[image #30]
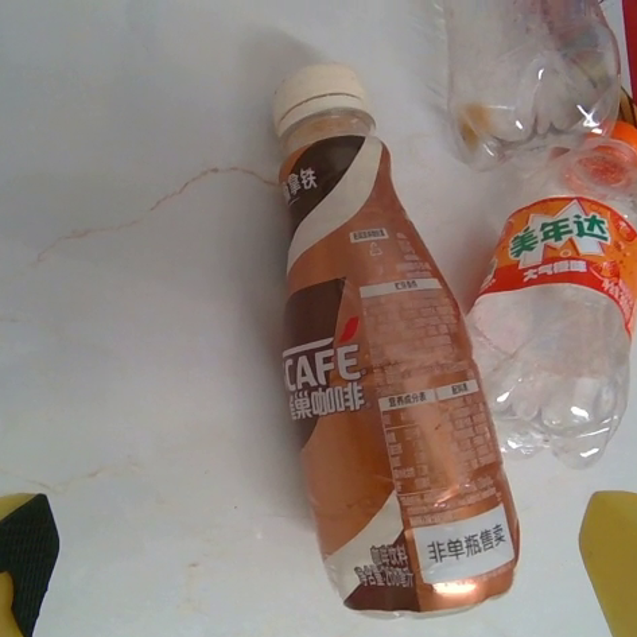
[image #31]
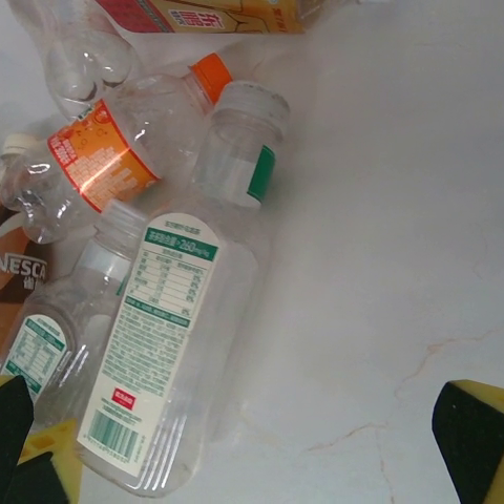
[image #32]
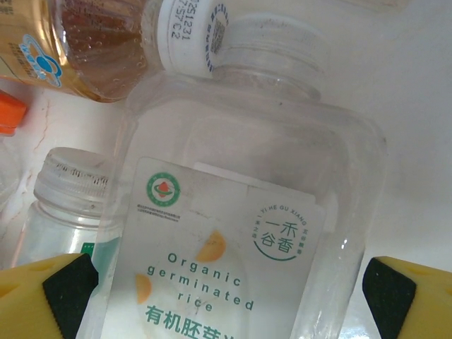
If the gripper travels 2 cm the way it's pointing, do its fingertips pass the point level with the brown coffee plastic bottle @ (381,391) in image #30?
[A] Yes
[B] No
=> [B] No
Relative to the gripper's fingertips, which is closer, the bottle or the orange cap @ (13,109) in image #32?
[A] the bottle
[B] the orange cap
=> [A] the bottle
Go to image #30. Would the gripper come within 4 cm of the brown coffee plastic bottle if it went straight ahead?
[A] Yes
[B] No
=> [A] Yes
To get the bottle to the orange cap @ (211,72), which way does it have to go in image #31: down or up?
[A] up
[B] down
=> [A] up
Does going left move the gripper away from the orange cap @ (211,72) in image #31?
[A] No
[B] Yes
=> [A] No
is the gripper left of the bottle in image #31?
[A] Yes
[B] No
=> [B] No
